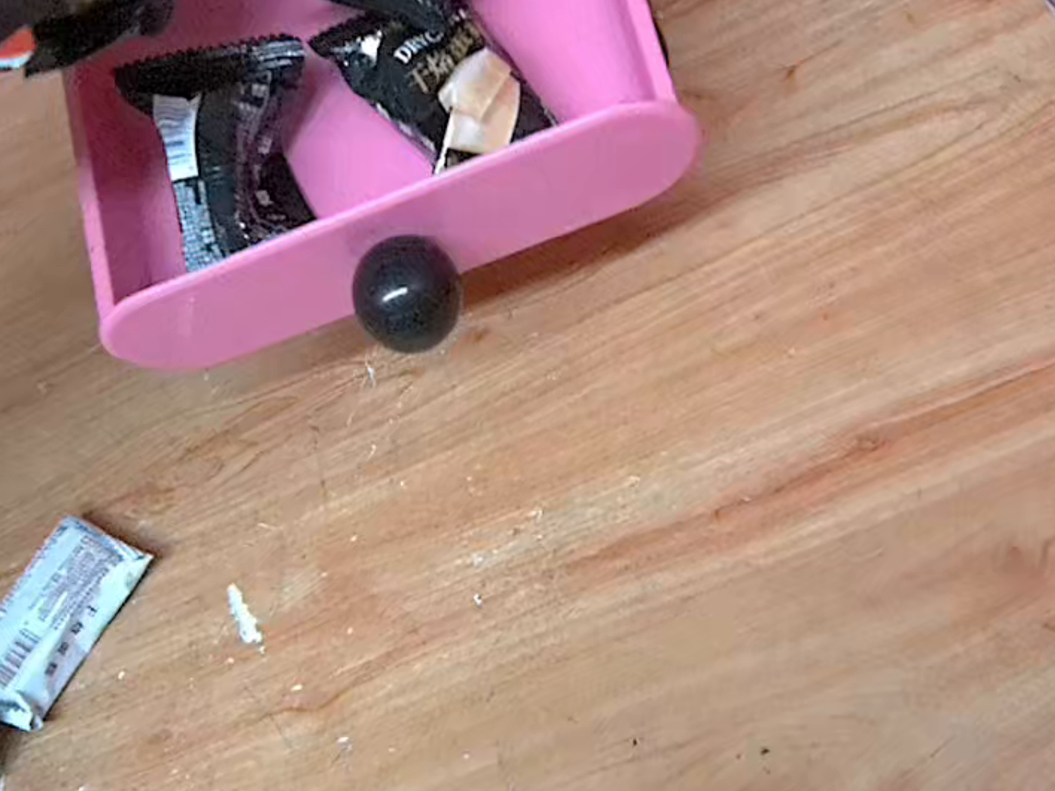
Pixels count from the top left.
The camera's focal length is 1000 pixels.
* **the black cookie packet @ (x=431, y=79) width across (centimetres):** 3.6
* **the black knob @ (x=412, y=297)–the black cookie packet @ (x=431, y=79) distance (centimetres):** 6.0
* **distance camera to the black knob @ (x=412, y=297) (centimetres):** 27.1
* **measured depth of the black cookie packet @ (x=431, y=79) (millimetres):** 282
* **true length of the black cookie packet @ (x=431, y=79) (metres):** 0.055
